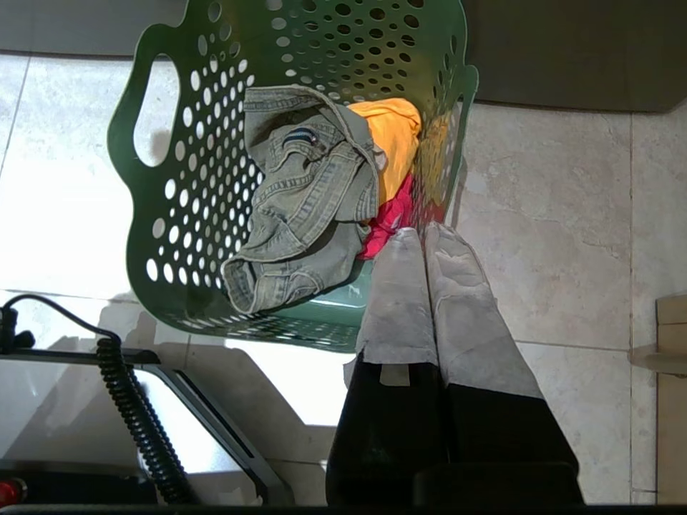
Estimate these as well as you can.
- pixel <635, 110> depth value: 0.660 m
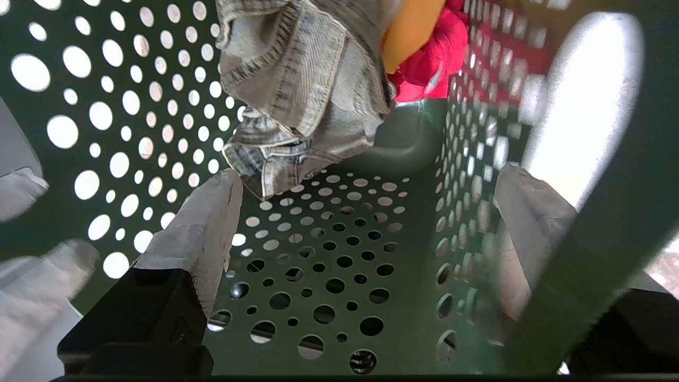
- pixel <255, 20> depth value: 0.240 m
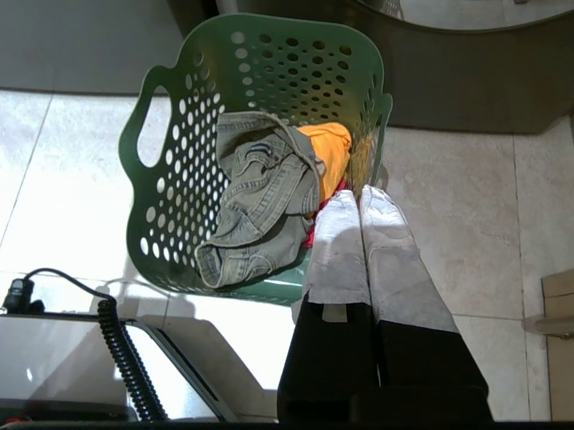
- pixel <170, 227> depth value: 0.562 m
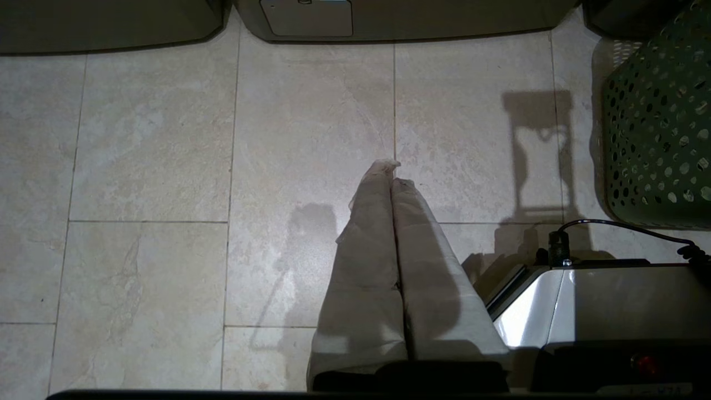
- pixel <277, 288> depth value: 0.695 m
